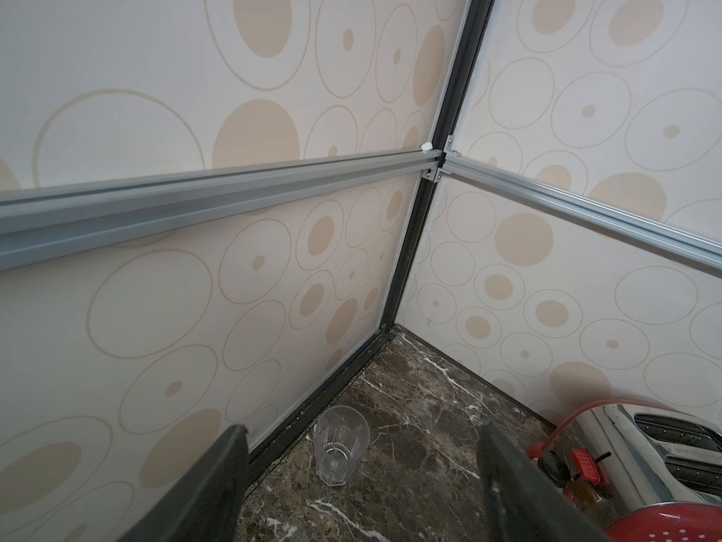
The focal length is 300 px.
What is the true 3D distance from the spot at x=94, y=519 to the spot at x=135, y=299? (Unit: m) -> About 0.253 metres
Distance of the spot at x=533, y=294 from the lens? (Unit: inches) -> About 25.1 inches
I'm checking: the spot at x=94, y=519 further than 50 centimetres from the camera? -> No
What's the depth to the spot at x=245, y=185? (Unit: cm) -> About 26.4 centimetres
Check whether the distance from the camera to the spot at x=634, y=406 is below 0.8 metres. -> Yes
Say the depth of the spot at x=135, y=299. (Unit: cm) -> About 25.7 centimetres
